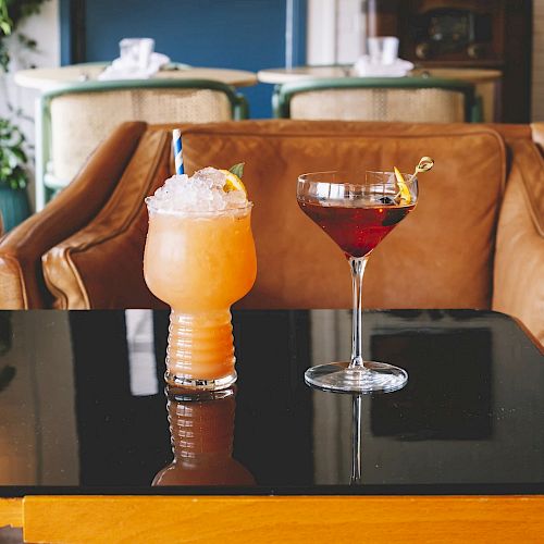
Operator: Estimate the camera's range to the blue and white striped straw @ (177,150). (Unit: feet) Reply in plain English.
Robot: About 4.7 ft.
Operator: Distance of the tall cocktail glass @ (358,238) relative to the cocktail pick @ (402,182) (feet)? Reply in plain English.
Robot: Just about 0.2 ft.
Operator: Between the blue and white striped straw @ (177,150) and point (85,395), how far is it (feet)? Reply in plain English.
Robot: It's about 0.8 ft.
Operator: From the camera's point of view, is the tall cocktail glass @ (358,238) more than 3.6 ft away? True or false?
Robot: True
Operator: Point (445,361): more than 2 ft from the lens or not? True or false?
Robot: True
